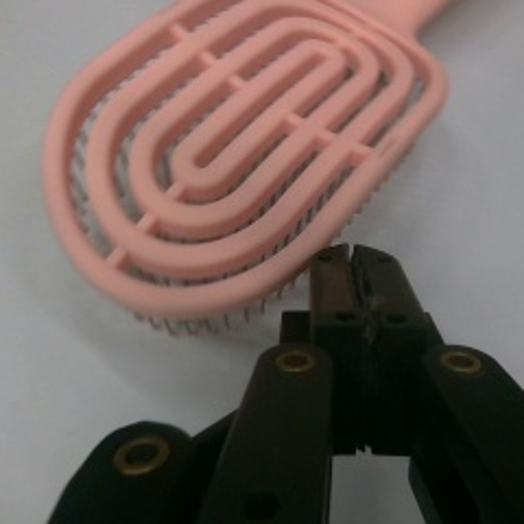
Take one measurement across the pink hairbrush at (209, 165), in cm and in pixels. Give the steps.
Actual span: about 8.3 cm
Edges: (44, 165), (394, 165)
Span in pixels = 394 - 44 = 350 px
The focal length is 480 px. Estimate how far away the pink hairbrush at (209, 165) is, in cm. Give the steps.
Depth = focal length * actual span / span in pixels = 480 * 8.3 / 350 = 11.4 cm
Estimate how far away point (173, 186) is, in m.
0.108
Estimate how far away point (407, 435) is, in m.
0.075
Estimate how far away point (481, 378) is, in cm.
6.7
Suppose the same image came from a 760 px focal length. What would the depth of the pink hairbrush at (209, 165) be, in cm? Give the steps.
Depth = focal length * actual span / span in pixels = 760 * 8.3 / 350 = 18.0 cm
